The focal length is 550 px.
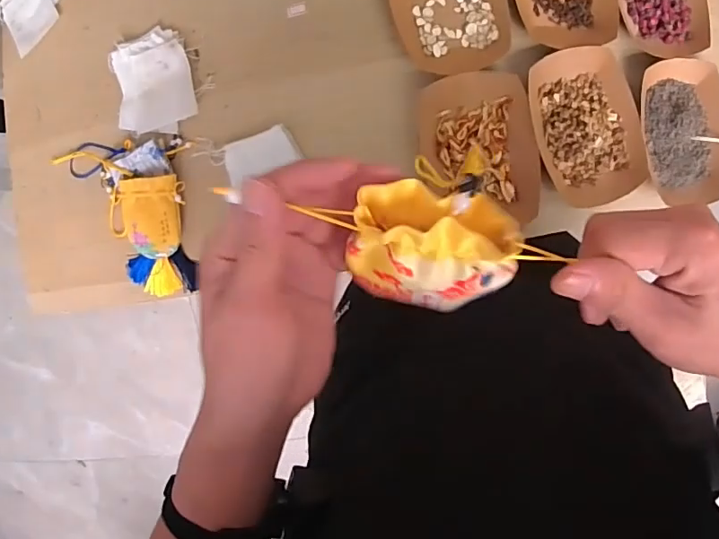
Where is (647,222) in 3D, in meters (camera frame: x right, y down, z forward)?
(0.119, -0.017, 0.206)

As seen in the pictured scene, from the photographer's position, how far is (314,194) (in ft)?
0.749

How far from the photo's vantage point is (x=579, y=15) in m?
0.551

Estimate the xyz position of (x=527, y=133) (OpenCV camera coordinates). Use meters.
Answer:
(0.179, -0.143, 0.557)

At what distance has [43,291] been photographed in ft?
2.198

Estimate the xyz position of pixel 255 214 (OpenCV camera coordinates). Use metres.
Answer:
(-0.041, -0.022, 0.217)

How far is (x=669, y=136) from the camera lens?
0.547 meters

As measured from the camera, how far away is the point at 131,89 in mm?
589

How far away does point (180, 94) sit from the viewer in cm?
57.6

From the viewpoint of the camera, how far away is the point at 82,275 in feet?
2.147

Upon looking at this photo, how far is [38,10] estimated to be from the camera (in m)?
0.586

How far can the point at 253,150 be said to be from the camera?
1.937 feet
